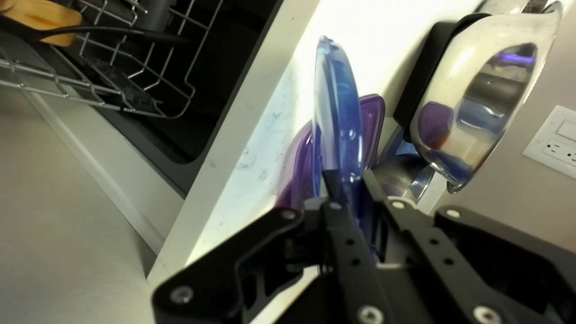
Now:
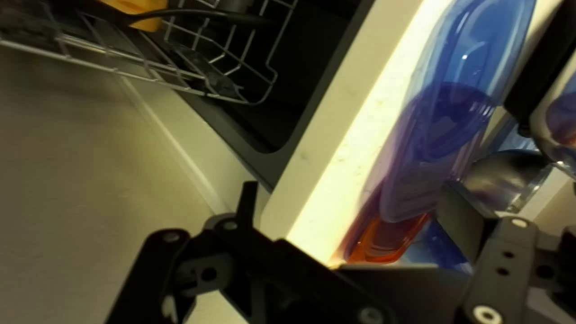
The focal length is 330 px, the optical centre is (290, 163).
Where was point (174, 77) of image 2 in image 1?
[88, 92]
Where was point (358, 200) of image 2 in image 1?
[266, 202]
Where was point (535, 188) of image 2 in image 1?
[425, 187]
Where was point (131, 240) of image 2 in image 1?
[41, 254]
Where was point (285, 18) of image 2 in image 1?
[202, 38]
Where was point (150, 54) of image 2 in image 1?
[64, 68]
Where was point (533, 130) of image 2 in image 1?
[412, 136]
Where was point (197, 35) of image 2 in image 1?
[115, 50]
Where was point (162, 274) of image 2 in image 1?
on the gripper
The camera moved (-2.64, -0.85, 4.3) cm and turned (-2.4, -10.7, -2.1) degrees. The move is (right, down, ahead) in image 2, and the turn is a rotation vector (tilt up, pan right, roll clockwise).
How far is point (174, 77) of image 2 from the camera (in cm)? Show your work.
Same point in image 1: (88, 92)
Lens distortion: small
With the camera's turn undone = (88, 92) rotated by (2.4, 10.7, 2.1) degrees = (166, 79)
Shift in x = 166 − 174 = -8 px, too small to triangulate
Depth ≈ 40.6 cm
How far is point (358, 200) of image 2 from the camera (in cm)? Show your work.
Same point in image 1: (266, 202)
Lens distortion: small
With the camera's turn undone = (266, 202) rotated by (2.4, 10.7, 2.1) degrees = (327, 188)
Shift in x = 327 − 358 = -31 px
Pixels from centre = 327 − 290 = 37 px
Depth = (focal length × move right − pixels from centre × move ahead) / shift = (330 × (-2.64) − 37 × 4.3) / (-31) = (-871.2 − 159.1) / (-31) = -1030.3 / (-31) = 33.2 cm
